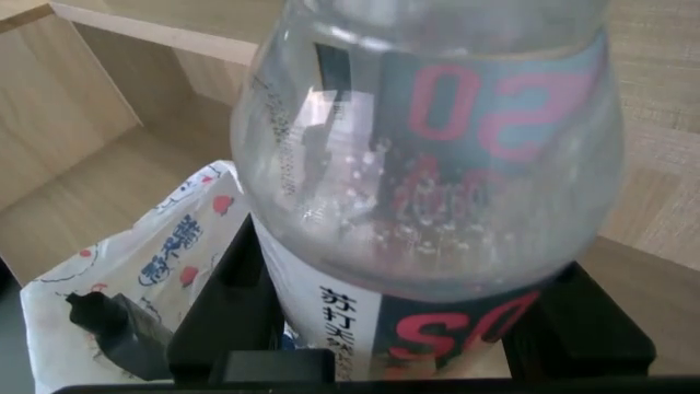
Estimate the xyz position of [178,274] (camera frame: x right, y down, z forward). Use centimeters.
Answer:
(-22.8, 10.7, 47.8)

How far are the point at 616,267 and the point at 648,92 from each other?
0.308 metres

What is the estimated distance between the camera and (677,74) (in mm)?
217

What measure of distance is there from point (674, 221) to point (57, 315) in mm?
667

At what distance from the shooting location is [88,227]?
600mm

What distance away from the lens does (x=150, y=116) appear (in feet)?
2.637

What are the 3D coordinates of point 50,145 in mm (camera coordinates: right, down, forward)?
(-579, -96, 689)

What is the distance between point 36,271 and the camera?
0.542 m

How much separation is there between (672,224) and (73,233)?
83.7 cm

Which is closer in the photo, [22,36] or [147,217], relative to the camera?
[147,217]

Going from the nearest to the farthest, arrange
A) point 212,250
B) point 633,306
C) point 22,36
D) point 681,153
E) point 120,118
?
1. point 681,153
2. point 633,306
3. point 212,250
4. point 22,36
5. point 120,118

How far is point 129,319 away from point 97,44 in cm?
59.6

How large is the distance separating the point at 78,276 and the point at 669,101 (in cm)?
55.1

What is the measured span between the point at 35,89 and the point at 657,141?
2.881 feet

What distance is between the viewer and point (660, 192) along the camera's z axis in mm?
369

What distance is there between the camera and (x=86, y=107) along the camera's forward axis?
713 mm

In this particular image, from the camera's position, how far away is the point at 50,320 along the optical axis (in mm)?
371

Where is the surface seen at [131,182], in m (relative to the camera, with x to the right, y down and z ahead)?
(-0.413, -0.023, 0.677)

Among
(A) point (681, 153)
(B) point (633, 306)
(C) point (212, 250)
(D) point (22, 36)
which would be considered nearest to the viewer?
(A) point (681, 153)

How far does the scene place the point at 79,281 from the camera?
16.00 inches

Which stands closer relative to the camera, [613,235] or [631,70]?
[631,70]

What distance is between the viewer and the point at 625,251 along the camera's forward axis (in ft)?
1.436
